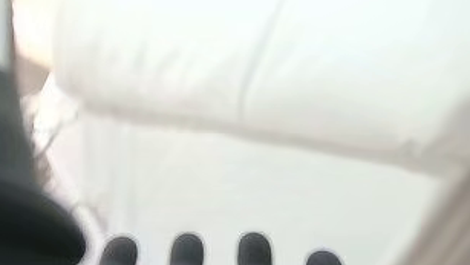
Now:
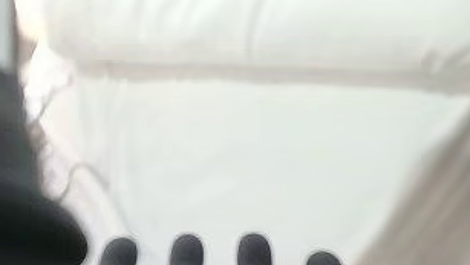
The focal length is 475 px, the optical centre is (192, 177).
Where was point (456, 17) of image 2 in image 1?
[435, 108]
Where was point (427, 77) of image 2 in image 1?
[410, 158]
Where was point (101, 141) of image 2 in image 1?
[103, 181]
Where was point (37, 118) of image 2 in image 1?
[44, 150]
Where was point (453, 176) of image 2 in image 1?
[439, 251]
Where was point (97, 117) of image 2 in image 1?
[99, 155]
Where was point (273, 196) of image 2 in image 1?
hidden
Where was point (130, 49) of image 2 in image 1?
[132, 98]
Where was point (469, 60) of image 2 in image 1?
[448, 149]
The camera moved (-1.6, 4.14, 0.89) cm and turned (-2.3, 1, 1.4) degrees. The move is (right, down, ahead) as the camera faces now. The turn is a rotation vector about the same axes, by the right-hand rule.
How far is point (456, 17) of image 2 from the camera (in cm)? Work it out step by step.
In image 1: (435, 108)
Lens distortion: too large to triangulate
Estimated depth ≈ 32.4 cm
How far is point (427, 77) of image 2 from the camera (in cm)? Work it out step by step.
In image 1: (410, 158)
Lens distortion: too large to triangulate
Estimated depth ≈ 36.1 cm
